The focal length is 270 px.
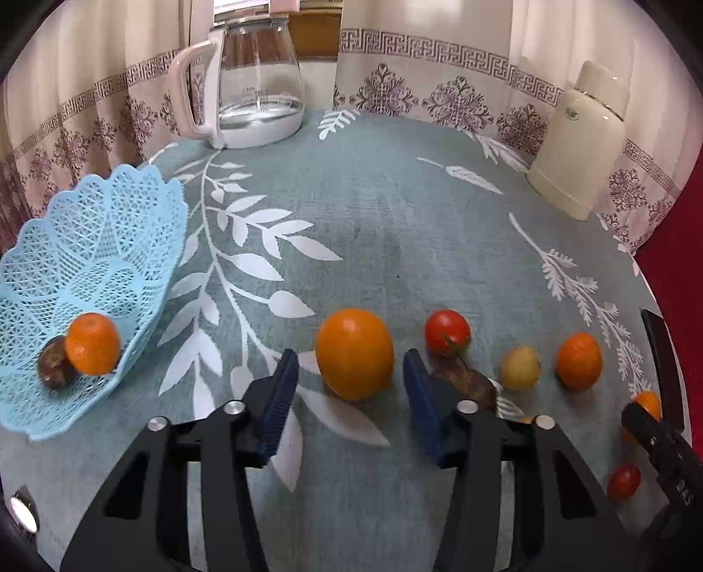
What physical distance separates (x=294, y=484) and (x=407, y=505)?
5.4cm

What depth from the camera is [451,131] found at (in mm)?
386

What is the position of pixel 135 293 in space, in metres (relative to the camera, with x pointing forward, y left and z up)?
(0.152, 0.155, -0.004)

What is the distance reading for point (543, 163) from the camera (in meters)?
0.293

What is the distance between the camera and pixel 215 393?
0.400 ft

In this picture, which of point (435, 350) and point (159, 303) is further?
point (435, 350)

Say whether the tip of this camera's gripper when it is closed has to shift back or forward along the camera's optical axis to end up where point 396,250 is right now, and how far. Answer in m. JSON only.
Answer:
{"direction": "forward", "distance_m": 0.066}

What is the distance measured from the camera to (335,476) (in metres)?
0.103

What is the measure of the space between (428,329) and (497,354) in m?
0.054

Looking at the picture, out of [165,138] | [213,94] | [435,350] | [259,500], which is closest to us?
[259,500]

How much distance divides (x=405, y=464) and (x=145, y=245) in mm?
226

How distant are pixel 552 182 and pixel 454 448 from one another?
398mm

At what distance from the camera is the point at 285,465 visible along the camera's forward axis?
0.341 feet

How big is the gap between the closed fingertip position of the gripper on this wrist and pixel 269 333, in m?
0.049

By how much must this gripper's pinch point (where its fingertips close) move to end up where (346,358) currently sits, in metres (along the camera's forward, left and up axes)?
(-0.017, 0.001, 0.005)

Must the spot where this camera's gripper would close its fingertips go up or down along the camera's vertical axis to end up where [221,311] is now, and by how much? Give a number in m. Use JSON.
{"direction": "up", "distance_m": 0.020}

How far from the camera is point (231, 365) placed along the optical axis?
0.133 m

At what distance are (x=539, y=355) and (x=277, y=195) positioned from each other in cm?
24.8

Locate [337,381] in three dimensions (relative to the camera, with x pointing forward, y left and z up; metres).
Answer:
(0.114, 0.005, -0.041)

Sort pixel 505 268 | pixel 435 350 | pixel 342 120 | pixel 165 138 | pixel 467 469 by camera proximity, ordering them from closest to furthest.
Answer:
pixel 467 469, pixel 435 350, pixel 505 268, pixel 342 120, pixel 165 138

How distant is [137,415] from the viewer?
10.4 centimetres

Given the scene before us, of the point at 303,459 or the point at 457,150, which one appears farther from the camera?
the point at 457,150

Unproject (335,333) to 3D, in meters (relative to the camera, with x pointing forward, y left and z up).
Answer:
(0.118, 0.006, -0.020)

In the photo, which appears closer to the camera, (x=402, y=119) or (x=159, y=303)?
(x=159, y=303)

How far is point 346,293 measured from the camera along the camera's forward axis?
170 mm

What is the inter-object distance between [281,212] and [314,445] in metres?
0.175

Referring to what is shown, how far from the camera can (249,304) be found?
15.9cm
